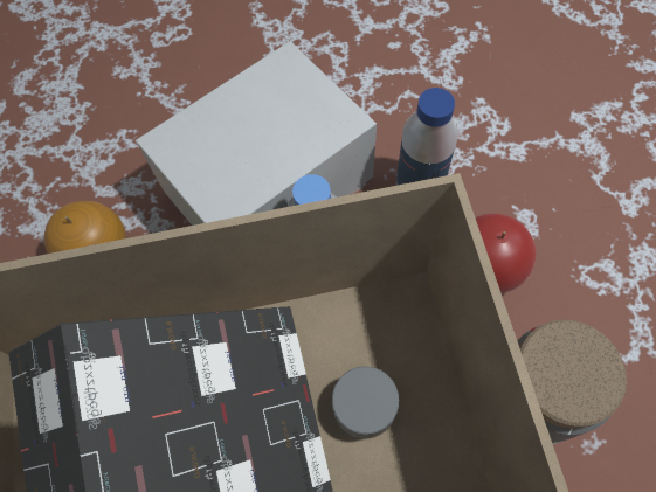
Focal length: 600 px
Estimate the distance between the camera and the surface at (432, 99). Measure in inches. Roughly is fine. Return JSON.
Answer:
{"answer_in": 19}
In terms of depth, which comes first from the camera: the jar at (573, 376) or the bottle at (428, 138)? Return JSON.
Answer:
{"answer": "jar"}
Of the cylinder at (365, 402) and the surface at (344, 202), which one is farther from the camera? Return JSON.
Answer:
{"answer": "cylinder at (365, 402)"}
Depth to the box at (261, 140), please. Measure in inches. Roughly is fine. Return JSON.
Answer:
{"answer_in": 21}
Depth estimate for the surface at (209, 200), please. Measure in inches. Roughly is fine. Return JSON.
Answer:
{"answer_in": 20}
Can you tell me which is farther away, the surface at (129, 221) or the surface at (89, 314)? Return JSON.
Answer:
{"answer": "surface at (129, 221)"}
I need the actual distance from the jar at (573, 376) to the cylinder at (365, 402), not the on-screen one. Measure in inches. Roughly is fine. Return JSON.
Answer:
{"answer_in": 7}
